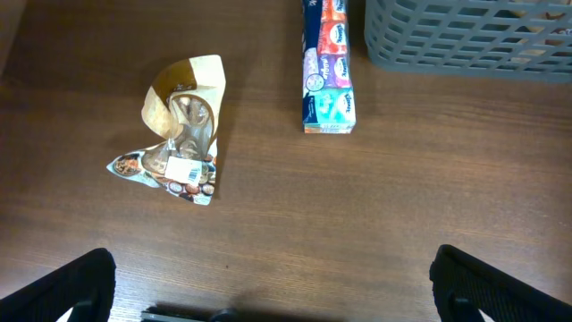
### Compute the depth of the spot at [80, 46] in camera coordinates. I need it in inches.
20.3

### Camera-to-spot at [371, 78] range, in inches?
18.4

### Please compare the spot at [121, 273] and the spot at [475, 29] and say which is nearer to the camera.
spot at [475, 29]

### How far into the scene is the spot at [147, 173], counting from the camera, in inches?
16.0

